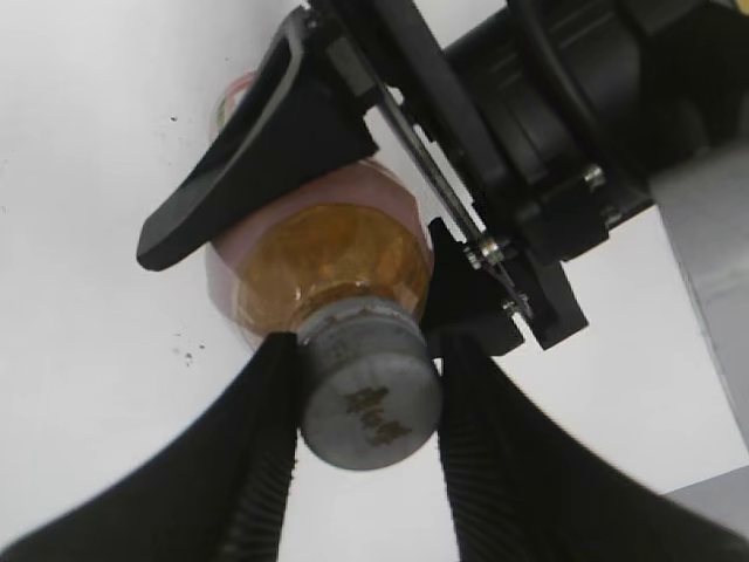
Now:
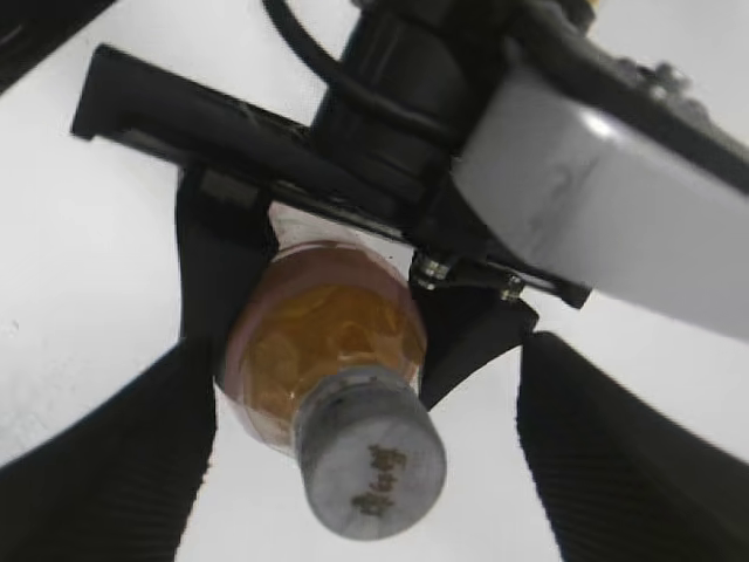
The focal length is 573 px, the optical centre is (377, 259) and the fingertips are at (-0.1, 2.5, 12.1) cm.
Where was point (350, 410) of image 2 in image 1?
[372, 339]
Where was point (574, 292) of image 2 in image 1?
[550, 332]
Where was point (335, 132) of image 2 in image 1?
[490, 76]
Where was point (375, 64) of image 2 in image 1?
[570, 32]
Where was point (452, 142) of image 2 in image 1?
[594, 148]
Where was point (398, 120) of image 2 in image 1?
[562, 97]
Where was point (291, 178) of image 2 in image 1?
[416, 94]
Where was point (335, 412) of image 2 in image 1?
[356, 336]
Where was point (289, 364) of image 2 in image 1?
[303, 267]
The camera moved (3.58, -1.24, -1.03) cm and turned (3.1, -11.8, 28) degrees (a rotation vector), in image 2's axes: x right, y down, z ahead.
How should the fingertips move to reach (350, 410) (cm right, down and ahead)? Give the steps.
Same point in image 1: (372, 339)
Lens distortion: small
Corrected for the turn = (372, 339) rotated by (-3.1, 11.8, -28) degrees = (535, 336)
Shift in x = 535 - 350 = 185 px
Pixels from centre = 535 - 377 = 158 px
Depth = (focal length * move right - pixels from centre * move ahead) / shift = (573 * 3.58 - 158 * (-1.03)) / 185 = (2051.34 - (-162.74)) / 185 = 2214.08 / 185 = 12.0 cm
Right of the camera = (x - centre x) * depth / focal length = (350 - 377) * 12.0 / 573 = -0.6 cm
Down from the camera = (y - centre y) * depth / focal length = (410 - 259) * 12.0 / 573 = 3.2 cm
Offset = (right, down, depth) - fingertips = (-0.6, 3.2, 12.0) - (-0.1, 2.5, 12.1) = (-0.5, 0.7, -0.1) cm
Between the fingers? yes
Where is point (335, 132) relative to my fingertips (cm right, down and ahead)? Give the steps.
Same point in image 1: (490, 76)
Lens distortion: small
Corrected for the turn = (490, 76) rotated by (-3.1, 11.8, -28) degrees = (514, 40)
Shift in x = 514 - 335 = 179 px
Pixels from centre = 514 - 377 = 137 px
Depth = (focal length * move right - pixels from centre * move ahead) / shift = (573 * 3.58 - 137 * (-1.03)) / 179 = (2051.34 - (-141.11)) / 179 = 2192.45 / 179 = 12.2 cm
Right of the camera = (x - centre x) * depth / focal length = (335 - 377) * 12.2 / 573 = -0.9 cm
Down from the camera = (y - centre y) * depth / focal length = (132 - 259) * 12.2 / 573 = -2.7 cm
Offset = (right, down, depth) - fingertips = (-0.9, -2.7, 12.2) - (-0.1, 2.5, 12.1) = (-0.8, -5.2, 0.1) cm
Between the fingers? no
